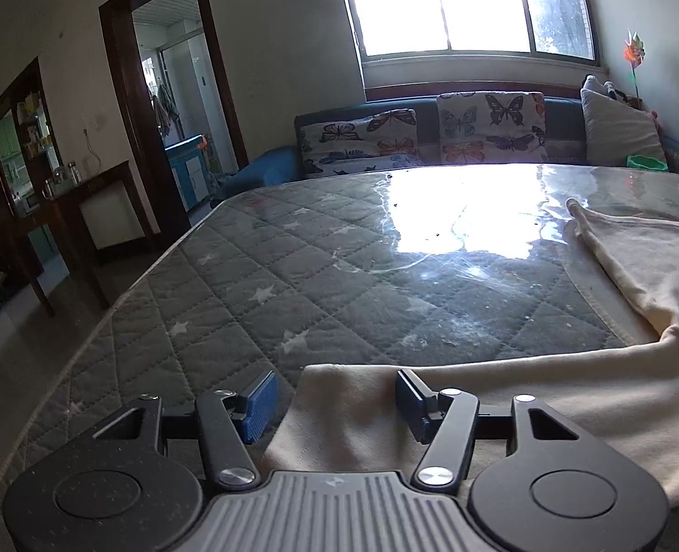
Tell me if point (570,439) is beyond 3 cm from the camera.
yes
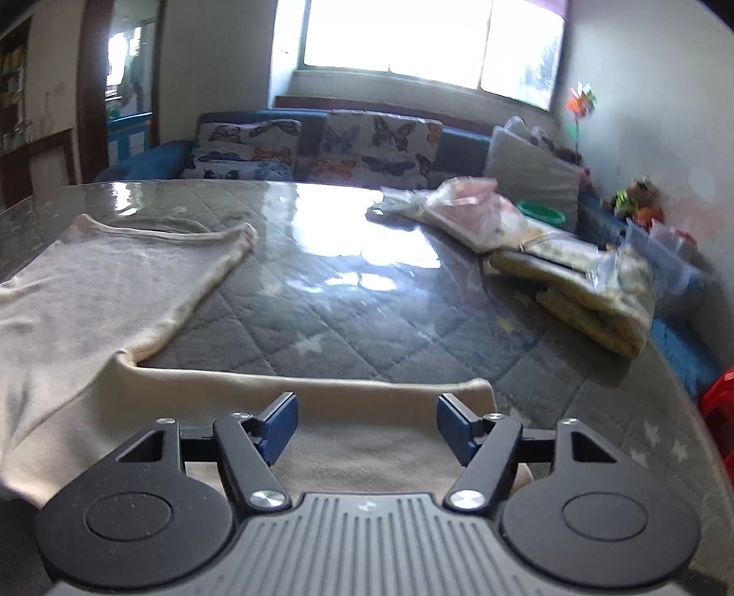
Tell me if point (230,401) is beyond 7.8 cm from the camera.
yes
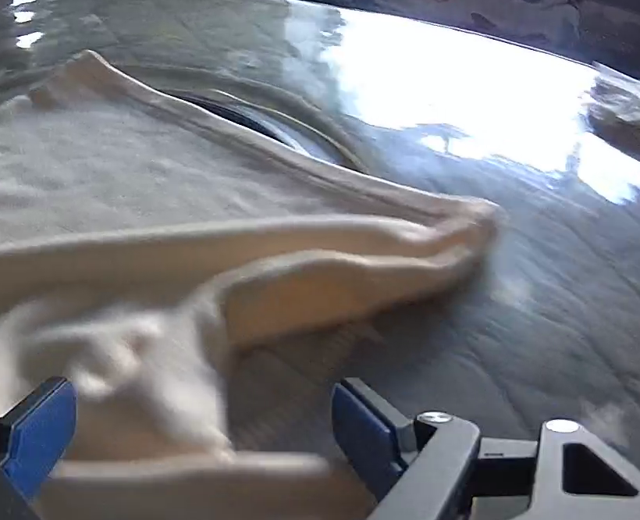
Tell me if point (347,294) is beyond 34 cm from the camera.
no
